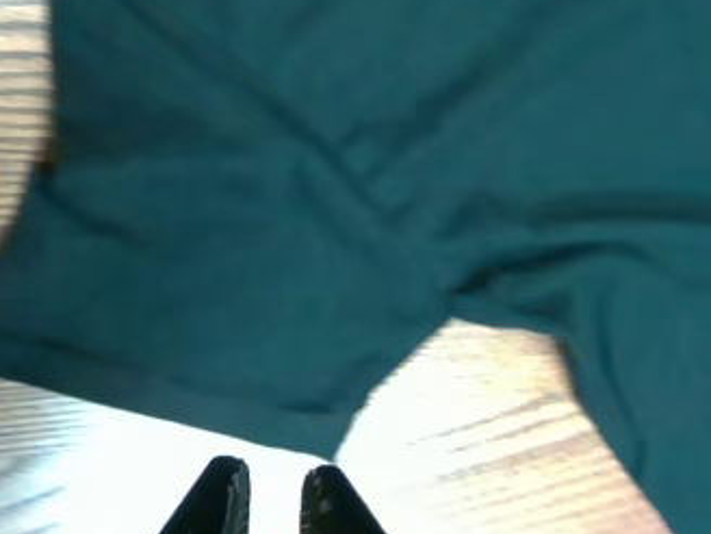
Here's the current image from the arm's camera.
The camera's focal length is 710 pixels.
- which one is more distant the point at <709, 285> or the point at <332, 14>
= point at <709, 285>
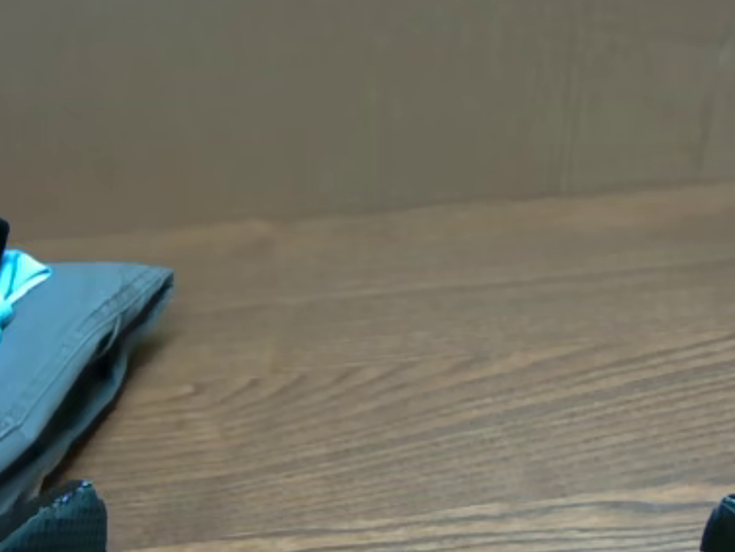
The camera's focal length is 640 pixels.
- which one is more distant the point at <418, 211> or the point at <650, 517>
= point at <418, 211>
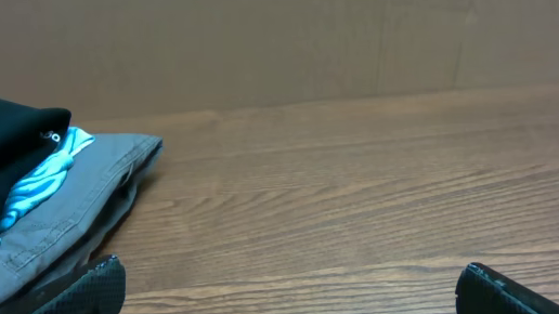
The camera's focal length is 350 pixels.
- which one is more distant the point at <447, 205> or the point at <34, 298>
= point at <447, 205>
